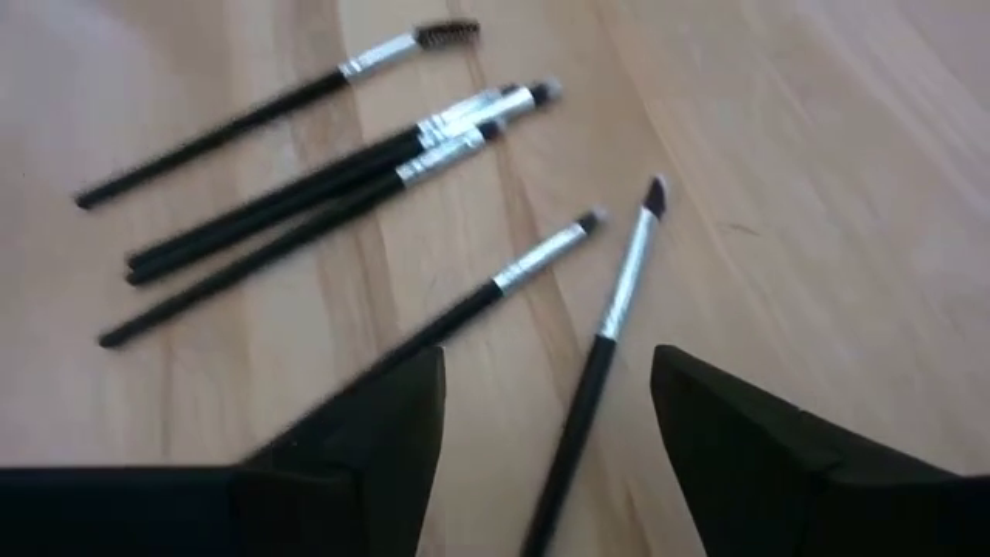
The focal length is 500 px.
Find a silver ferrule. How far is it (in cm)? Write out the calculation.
Position in the image: (399, 47)
Opposite edges: (342, 73), (416, 40)
Size in the image = √((416 - 342)² + (73 - 40)²) = 81 px
Physical size ≈ 3.0 cm
Distance from the camera = focal length × physical size / size in the image = 500 × 3.0 / 81 = 18.5 cm
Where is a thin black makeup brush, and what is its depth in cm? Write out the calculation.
Position in the image: (458, 147)
Opposite edges: (101, 344), (503, 124)
Size in the image = √((503 - 101)² + (344 - 124)²) = 458 px
Physical size ≈ 14.4 cm
Distance from the camera = focal length × physical size / size in the image = 500 × 14.4 / 458 = 15.7 cm
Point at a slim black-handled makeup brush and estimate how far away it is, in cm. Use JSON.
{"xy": [444, 33], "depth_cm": 18.6}
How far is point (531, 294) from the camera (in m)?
0.144
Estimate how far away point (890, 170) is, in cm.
14.5
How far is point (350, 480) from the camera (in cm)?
5.6
